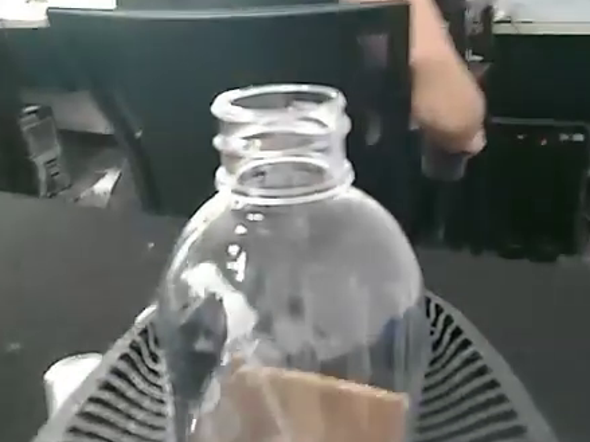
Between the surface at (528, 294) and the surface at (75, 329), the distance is 0.3 m.
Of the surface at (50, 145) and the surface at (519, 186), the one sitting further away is the surface at (50, 145).
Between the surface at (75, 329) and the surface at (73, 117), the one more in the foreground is the surface at (75, 329).
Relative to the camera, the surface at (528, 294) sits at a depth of 0.4 m.
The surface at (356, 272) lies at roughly 0.1 m from the camera.
